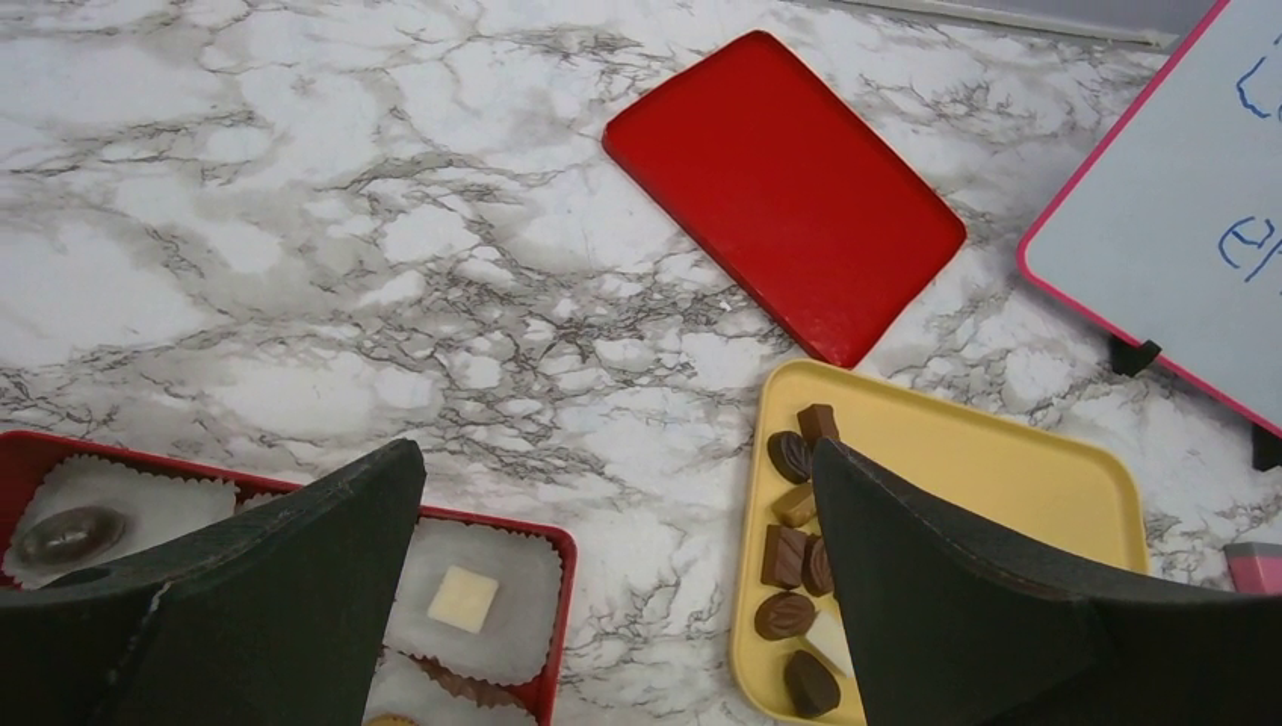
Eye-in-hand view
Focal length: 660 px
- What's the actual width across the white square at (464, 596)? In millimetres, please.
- It measures about 27 millimeters.
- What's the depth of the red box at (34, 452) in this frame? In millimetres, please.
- Approximately 285 millimeters.
